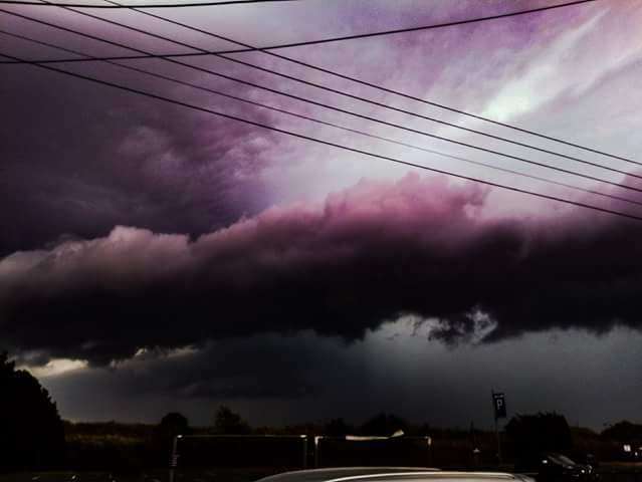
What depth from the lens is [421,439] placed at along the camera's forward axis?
17.4m

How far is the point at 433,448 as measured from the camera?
3266 centimetres

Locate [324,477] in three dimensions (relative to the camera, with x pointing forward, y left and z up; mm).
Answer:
(3979, -19, -1514)

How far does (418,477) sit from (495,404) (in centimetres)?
2998

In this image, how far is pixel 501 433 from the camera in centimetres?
5084

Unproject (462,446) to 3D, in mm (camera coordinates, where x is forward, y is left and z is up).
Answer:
(36188, -8244, -11957)

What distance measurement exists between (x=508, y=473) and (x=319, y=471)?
127 centimetres

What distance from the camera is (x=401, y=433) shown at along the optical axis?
17.8 m

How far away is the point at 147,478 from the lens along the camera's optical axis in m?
31.7

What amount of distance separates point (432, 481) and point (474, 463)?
2488 cm

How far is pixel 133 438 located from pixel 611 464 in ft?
124

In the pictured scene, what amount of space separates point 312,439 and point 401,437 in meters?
2.47

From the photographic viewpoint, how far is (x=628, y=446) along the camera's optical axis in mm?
52000

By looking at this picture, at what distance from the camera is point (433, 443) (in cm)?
3344

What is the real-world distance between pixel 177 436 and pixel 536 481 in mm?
11856

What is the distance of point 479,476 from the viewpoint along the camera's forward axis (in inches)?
155

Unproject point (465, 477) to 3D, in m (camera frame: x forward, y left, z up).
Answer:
(3.93, -0.91, -1.49)

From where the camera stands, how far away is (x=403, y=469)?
14.0 ft
